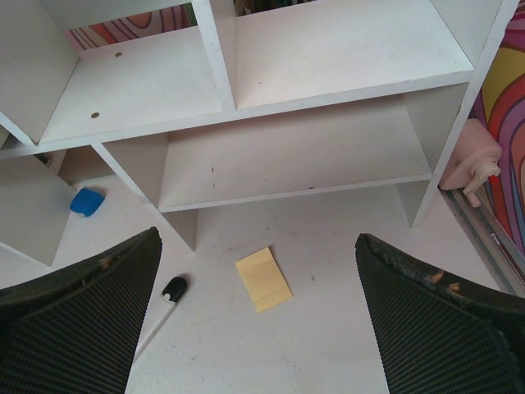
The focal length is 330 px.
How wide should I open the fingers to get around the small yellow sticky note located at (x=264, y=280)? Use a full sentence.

The physical width of the small yellow sticky note located at (x=264, y=280) comes out to 5.2 centimeters.

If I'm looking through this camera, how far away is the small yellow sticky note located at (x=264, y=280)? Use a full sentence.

From where the picture was taken, the small yellow sticky note located at (x=264, y=280) is about 43.5 centimeters away.

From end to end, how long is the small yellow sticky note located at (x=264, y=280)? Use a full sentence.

The span of the small yellow sticky note located at (x=264, y=280) along its longest direction is 7.7 centimeters.

